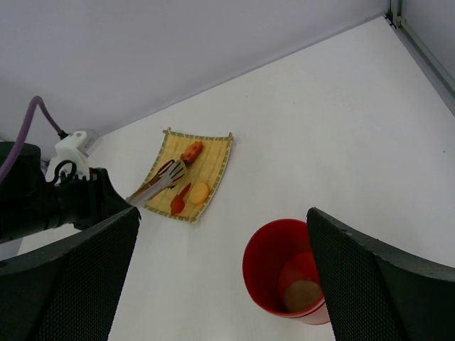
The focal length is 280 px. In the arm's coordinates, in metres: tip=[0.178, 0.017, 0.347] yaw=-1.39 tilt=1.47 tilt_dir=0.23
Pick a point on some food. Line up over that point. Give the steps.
Food: pixel (200, 193)
Going straight down, the gripper lands at: (324, 303)
Error right in the picture ≈ -0.209 m
Error up in the picture ≈ 0.220 m
Picture right, in the arm's axes = (cos(yaw), sin(yaw)) = (cos(-1.39), sin(-1.39)) = (0.180, -0.984)
Picture up, in the arm's axes = (-sin(yaw), cos(yaw)) = (0.984, 0.180)
Move = error right · picture right + error up · picture up = -0.209 · (0.180, -0.984) + 0.220 · (0.984, 0.180) = (0.179, 0.245) m
New position = tip + move = (0.178, 0.017) + (0.179, 0.245) = (0.357, 0.262) m
Distance to move = √(0.179² + 0.245²) = 0.303 m
Lined up already (within 0.02 m)? 0.303 ≥ 0.02, so no
